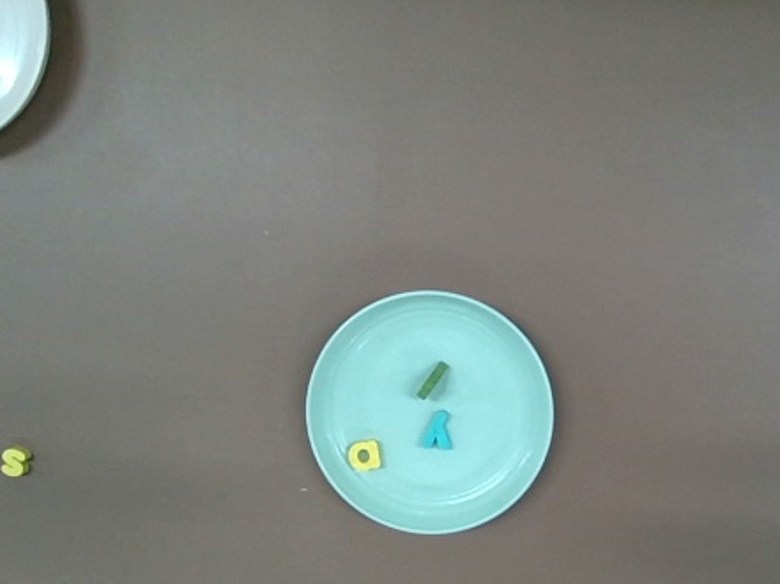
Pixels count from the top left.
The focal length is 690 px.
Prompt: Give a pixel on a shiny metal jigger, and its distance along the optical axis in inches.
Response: Not in the image

Prompt: Could you tell me the width of the green plate? Answer in inches. Number only.
Response: 7.9

